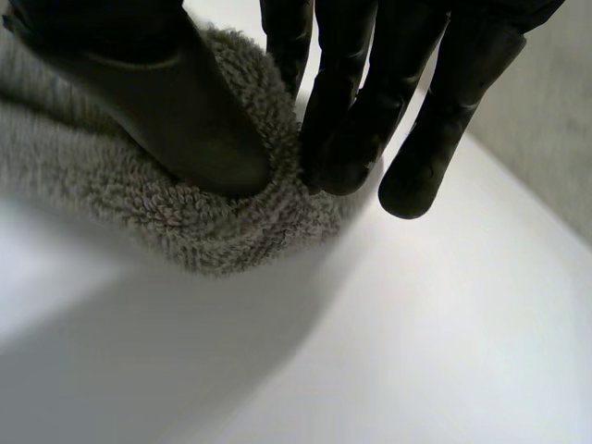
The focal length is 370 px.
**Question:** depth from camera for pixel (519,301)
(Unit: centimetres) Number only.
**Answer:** 38.1

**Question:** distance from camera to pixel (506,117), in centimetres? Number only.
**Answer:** 57.6

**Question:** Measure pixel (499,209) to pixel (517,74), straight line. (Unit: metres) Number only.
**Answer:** 0.229

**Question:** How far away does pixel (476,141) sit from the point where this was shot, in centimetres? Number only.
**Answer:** 60.2

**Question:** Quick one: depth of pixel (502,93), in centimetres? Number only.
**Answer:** 56.7

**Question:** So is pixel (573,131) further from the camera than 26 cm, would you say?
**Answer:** Yep

